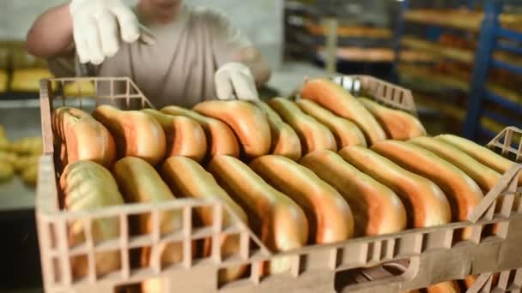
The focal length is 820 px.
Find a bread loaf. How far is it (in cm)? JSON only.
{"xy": [210, 190], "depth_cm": 125.9}
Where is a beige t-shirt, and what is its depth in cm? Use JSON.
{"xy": [172, 58], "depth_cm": 207.6}
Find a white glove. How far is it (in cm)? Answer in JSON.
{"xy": [235, 82], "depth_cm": 179.4}
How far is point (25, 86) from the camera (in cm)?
255.5
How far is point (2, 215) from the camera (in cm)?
202.1
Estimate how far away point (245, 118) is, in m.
1.44
